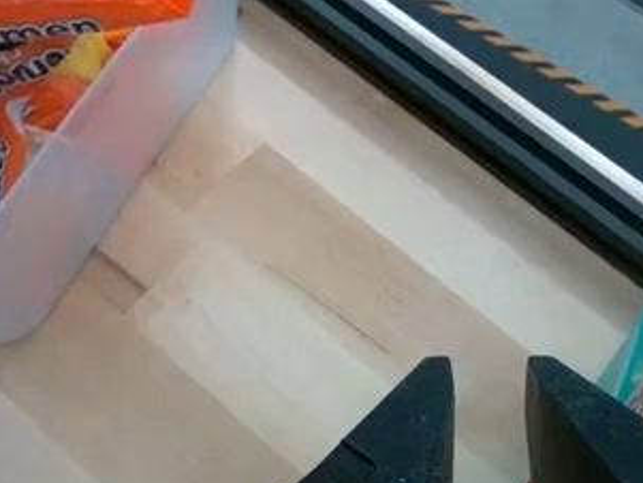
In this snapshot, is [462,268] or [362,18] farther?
[362,18]

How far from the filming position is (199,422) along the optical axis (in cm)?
24.4

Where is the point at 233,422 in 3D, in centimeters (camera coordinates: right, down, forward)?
(-2.9, 6.2, 24.3)

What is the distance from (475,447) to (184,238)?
0.435ft

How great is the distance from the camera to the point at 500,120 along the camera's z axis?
280 millimetres

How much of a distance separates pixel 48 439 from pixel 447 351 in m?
0.137

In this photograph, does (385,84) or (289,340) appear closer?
(289,340)

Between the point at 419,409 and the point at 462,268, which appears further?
the point at 462,268

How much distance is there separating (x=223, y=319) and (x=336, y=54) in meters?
0.128

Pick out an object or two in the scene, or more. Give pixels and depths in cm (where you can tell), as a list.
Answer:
- wooden table (251, 302): 26.3 cm
- clear tub (124, 174)

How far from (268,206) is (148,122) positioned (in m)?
0.052

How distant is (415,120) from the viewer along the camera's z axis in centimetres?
29.7

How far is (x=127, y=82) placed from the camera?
24.3 cm

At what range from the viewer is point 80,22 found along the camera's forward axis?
0.225 m

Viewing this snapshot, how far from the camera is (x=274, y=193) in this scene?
0.930 ft

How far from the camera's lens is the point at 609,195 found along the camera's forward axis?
0.866ft

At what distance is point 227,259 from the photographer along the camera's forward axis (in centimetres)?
27.1

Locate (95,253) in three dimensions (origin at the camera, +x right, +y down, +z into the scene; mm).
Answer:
(-82, 5, 274)
